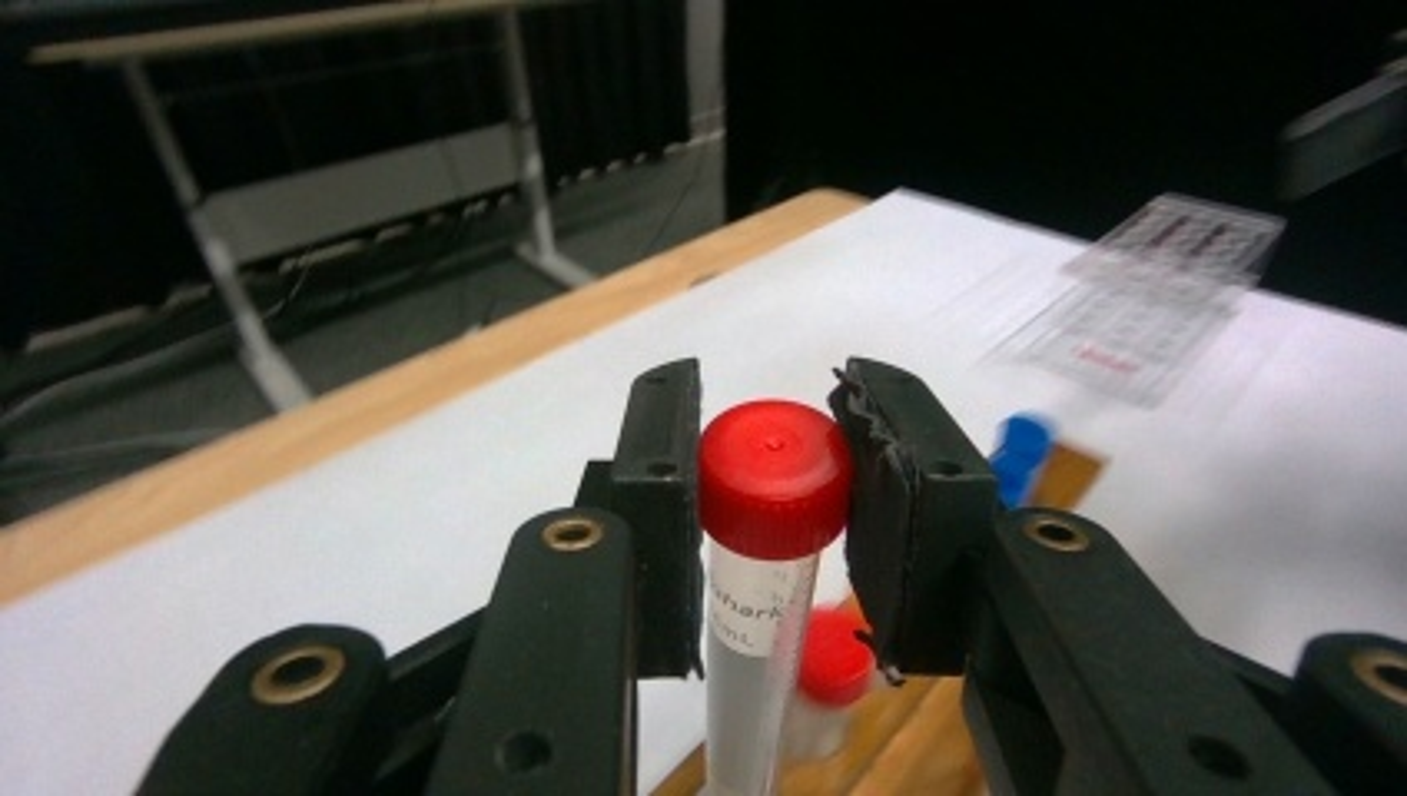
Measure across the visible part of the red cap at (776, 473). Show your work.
Actual size ≈ 2.2 cm
Edge pixels: (776, 402), (776, 558)
Size in pixels = 558 - 402 = 156 px
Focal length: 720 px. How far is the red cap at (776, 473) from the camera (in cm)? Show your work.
Distance from the camera = focal length * actual size / size in pixels = 720 * 2.2 / 156 = 10.2 cm
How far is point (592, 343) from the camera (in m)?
0.521
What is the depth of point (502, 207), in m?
2.369
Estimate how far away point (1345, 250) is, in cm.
82.0
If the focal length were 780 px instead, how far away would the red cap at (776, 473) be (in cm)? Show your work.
Distance from the camera = focal length * actual size / size in pixels = 780 * 2.2 / 156 = 11.0 cm
